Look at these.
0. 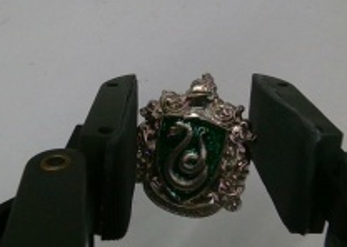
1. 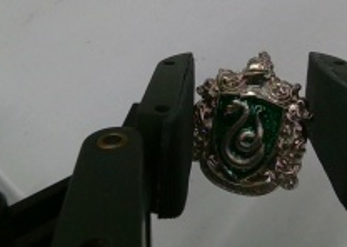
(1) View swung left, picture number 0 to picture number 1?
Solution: Yes.
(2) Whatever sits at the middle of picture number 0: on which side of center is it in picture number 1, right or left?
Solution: Right.
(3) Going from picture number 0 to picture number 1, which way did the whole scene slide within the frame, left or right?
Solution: Right.
